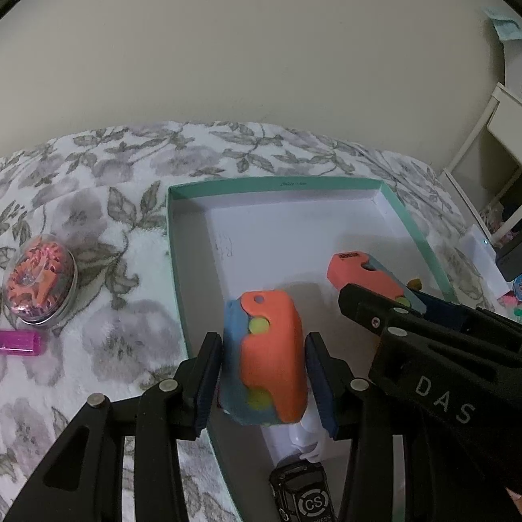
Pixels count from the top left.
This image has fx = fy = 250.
the orange-and-blue toy at column 263, row 378 broader than 70 mm Answer: no
For this image, determine the depth of the orange-and-blue toy at column 263, row 378. (in mm) Answer: 103 mm
